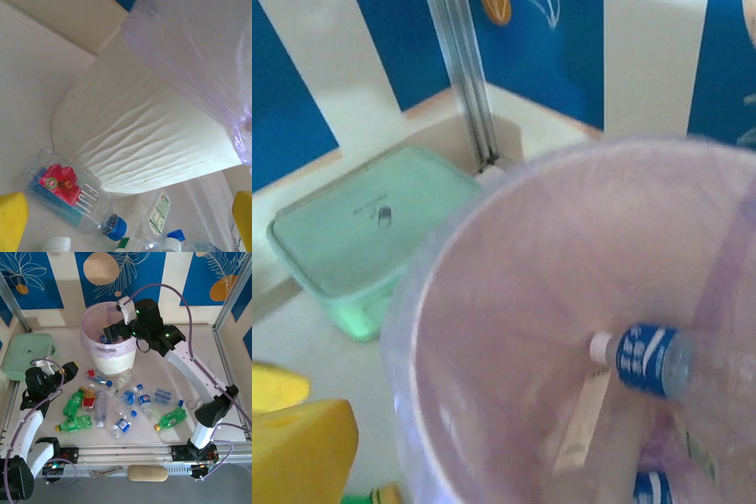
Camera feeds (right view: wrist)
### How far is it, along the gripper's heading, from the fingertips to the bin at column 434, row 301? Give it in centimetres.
About 13.0 cm

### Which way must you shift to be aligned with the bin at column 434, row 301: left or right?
Left

